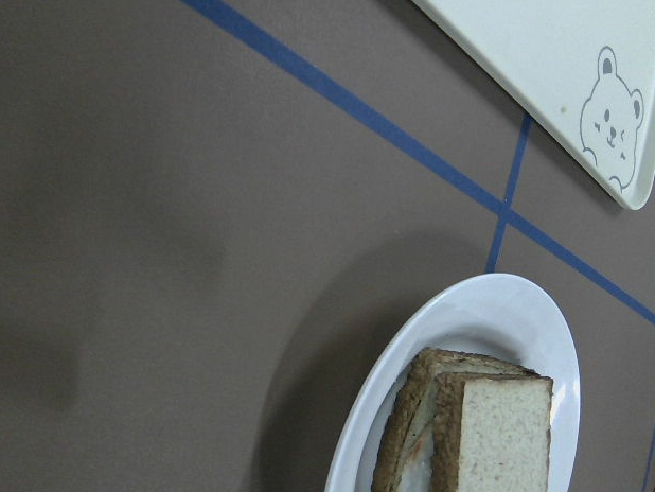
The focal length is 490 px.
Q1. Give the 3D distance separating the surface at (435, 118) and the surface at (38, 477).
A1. ~0.240 m.

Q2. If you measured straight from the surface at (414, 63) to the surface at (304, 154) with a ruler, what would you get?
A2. ~0.087 m.

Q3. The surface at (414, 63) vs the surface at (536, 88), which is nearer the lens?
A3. The surface at (414, 63).

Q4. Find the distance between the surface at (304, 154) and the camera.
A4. ~0.219 m.

